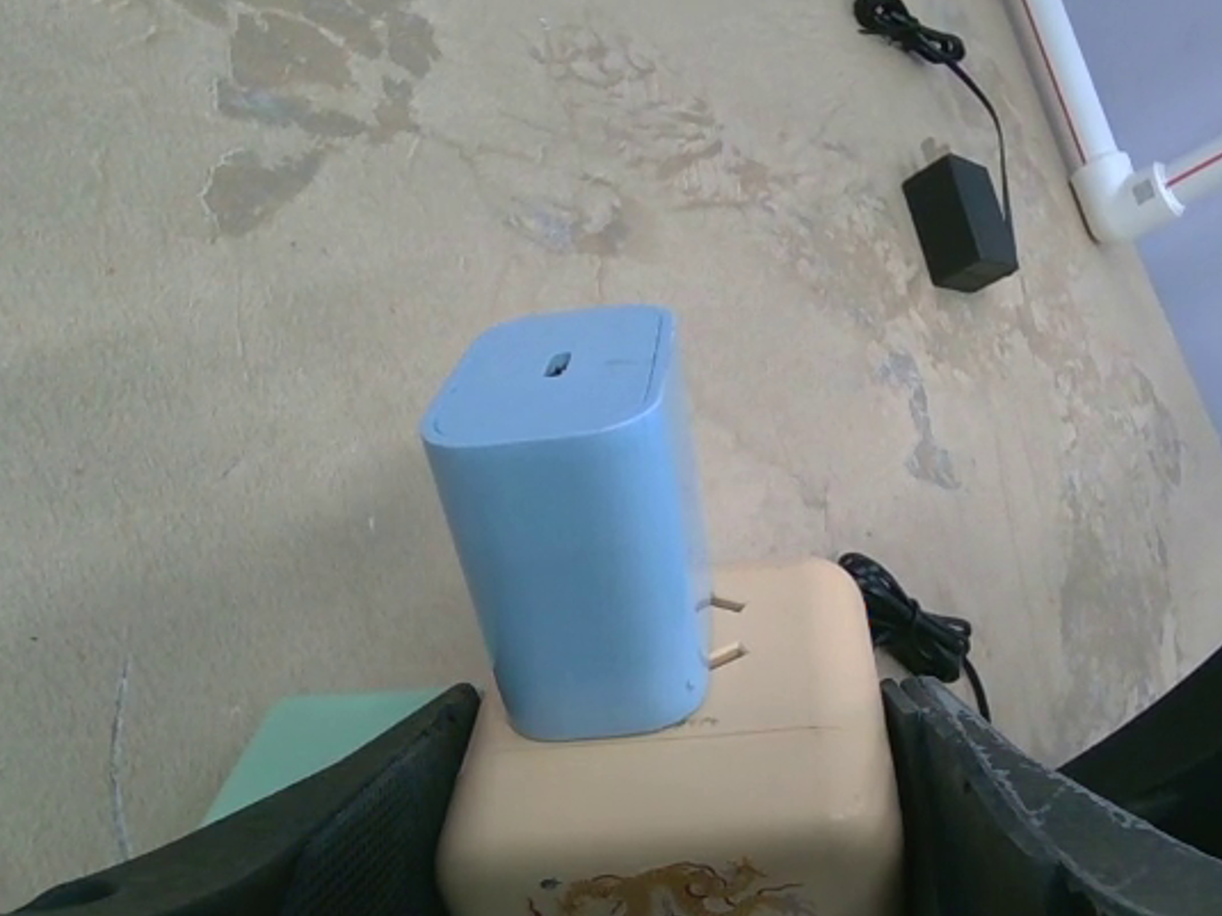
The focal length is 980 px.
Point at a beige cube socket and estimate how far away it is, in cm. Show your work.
Position in the image: (672, 864)
Opposite edges: (447, 825), (899, 814)
Apparent span = sqrt((899 - 447)^2 + (825 - 814)^2) = 452 px
Real span: about 5.3 cm
Depth = focal length * real span / apparent span = 980 * 5.3 / 452 = 11.5 cm
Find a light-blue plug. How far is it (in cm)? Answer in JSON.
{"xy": [556, 414], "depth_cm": 10.8}
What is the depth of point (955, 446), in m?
0.389
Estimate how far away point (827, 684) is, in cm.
12.6
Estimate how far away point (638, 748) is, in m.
0.119
